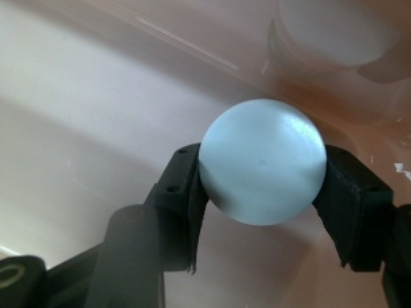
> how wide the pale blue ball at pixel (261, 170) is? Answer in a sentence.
It's about 38 mm across.
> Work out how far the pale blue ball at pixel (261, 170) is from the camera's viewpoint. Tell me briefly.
Estimated at 85 mm.
